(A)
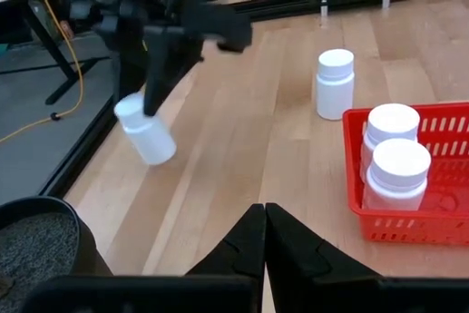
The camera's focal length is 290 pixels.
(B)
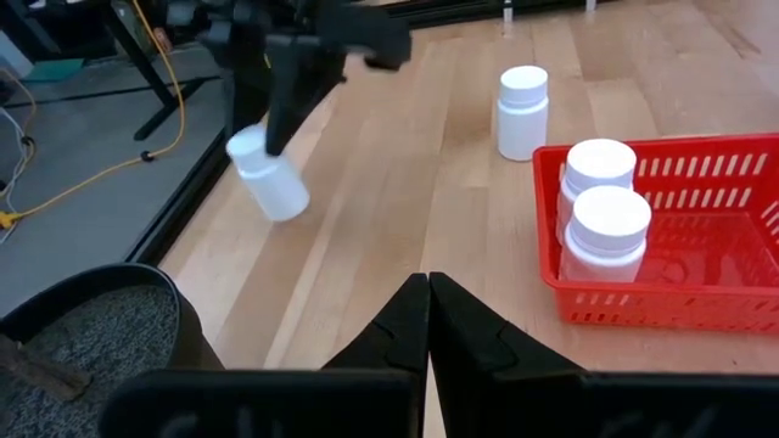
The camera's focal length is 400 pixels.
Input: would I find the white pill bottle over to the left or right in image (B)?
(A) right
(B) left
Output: (B) left
